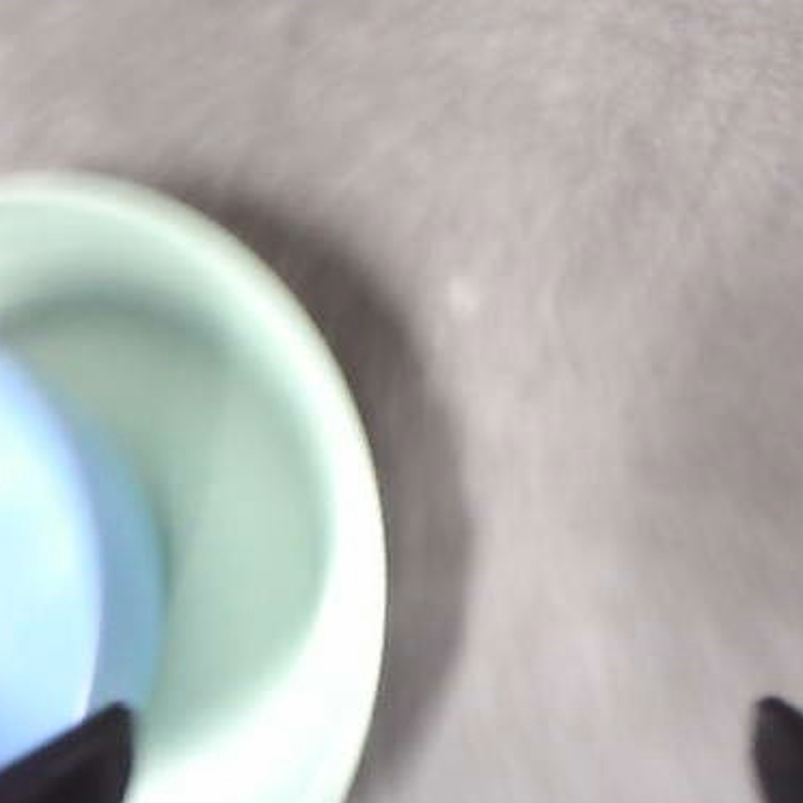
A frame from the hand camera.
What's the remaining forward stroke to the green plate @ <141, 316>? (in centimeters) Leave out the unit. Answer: 14.6
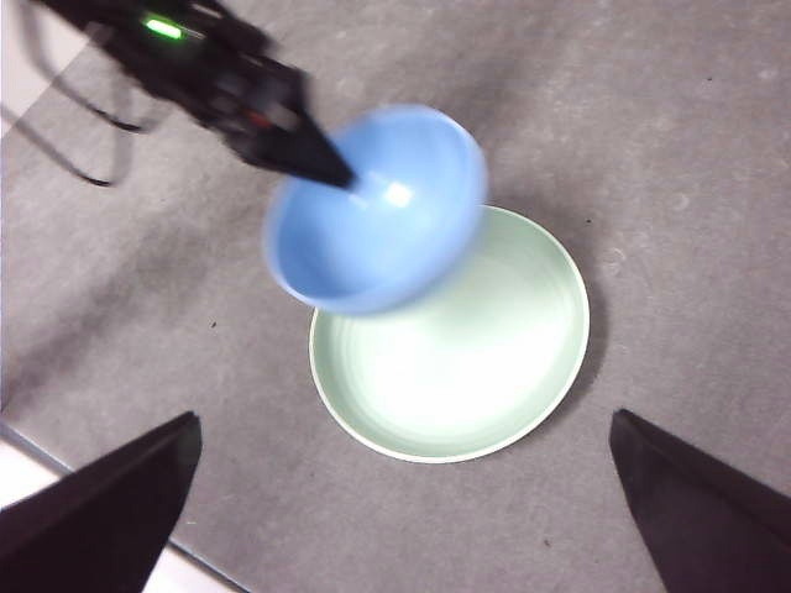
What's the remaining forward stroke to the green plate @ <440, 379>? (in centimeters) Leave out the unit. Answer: 23.9
